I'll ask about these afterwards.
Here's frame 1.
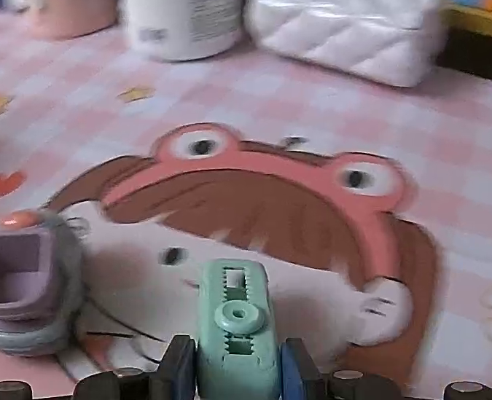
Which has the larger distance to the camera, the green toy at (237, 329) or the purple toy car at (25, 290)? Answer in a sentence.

The purple toy car is more distant.

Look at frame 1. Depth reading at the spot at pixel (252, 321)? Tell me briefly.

Maybe 140 mm.

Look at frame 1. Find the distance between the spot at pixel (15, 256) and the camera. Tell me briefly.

Roughly 189 mm from the viewpoint.

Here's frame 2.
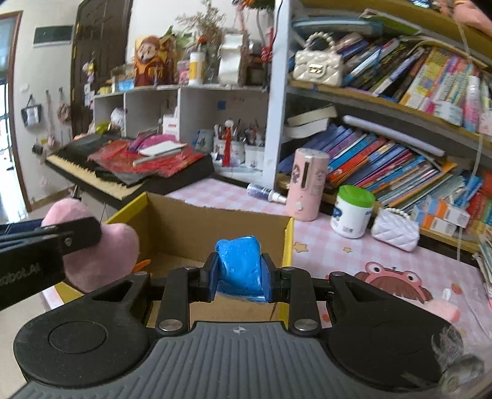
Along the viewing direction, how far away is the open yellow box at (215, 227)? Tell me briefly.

Around 356 mm.

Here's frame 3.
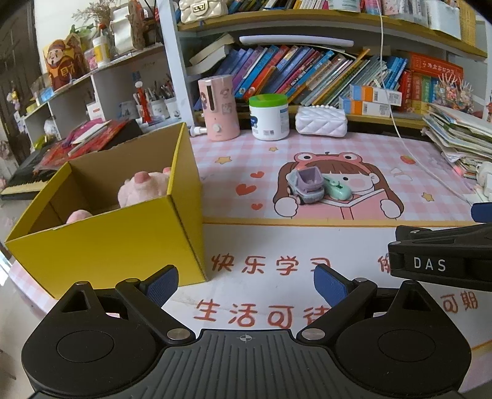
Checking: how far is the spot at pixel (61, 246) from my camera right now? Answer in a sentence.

I'd estimate 171 mm.

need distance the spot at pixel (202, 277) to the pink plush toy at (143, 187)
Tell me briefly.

Roughly 139 mm in a straight line.

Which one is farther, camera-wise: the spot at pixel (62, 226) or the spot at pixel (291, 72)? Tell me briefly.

the spot at pixel (291, 72)

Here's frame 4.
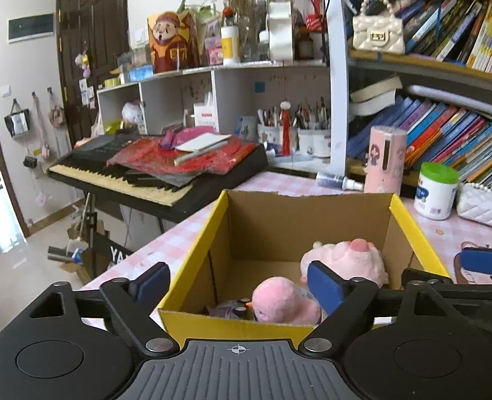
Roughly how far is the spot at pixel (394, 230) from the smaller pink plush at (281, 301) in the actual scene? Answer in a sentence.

I get 192 mm.

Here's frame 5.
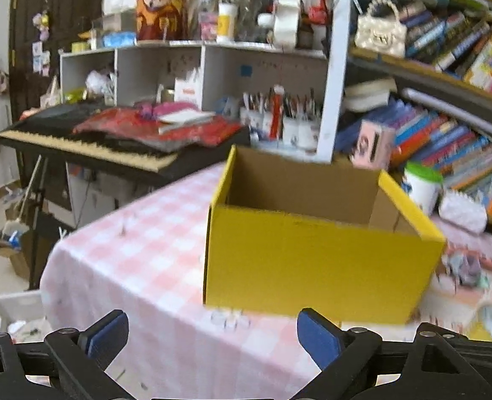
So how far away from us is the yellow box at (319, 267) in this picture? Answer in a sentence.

The depth is 285 mm.

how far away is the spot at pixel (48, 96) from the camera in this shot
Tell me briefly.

Looks like 1556 mm.

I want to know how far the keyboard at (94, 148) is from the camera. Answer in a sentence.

I'd say 748 mm.

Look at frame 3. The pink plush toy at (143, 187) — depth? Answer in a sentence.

That's 275 mm.

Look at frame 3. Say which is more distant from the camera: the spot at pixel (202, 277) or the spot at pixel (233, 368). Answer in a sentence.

I think the spot at pixel (202, 277).

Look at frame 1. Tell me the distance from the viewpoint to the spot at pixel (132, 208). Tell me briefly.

265 mm, roughly.

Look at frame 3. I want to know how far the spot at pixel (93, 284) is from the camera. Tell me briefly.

213 mm, roughly.

